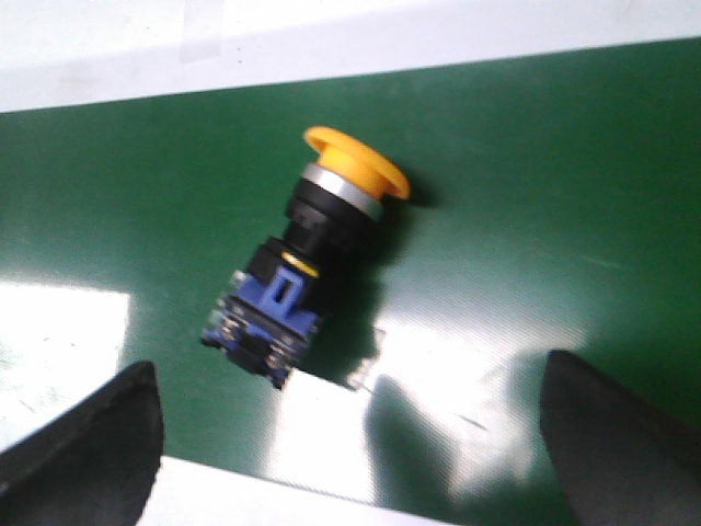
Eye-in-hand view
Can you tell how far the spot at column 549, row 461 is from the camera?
10.4 cm
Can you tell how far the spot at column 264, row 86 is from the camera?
22.6 cm
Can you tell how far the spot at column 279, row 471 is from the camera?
19.1 cm
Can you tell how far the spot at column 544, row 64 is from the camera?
18.3 cm
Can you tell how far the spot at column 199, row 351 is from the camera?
21.2 cm
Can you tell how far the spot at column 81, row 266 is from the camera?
24.4 cm
